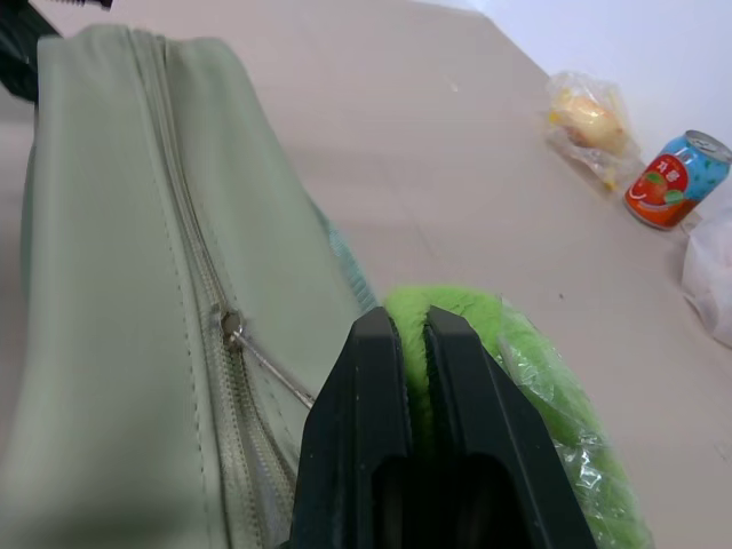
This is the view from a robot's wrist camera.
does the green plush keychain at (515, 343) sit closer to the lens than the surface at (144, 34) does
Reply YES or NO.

YES.

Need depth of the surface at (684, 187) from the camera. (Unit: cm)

43.2 centimeters.

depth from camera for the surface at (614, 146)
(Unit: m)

0.523 meters.

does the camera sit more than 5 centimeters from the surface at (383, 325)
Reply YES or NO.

YES.

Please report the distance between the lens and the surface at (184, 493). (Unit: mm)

90 millimeters.

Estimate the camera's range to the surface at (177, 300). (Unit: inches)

4.5 inches.

